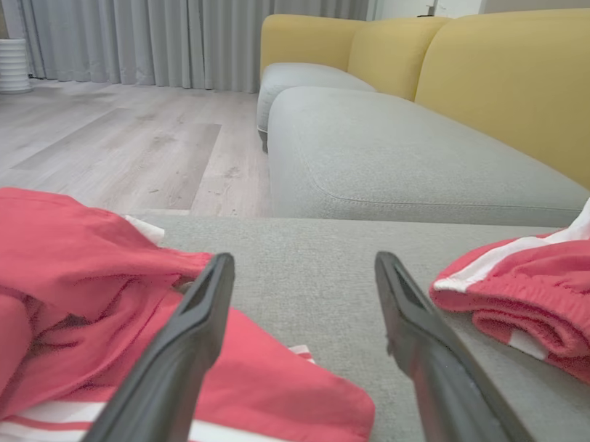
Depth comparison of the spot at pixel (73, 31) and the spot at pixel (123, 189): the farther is the spot at pixel (73, 31).
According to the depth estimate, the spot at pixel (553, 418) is 0.16 meters from the camera.
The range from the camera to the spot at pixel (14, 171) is 1.34 meters.
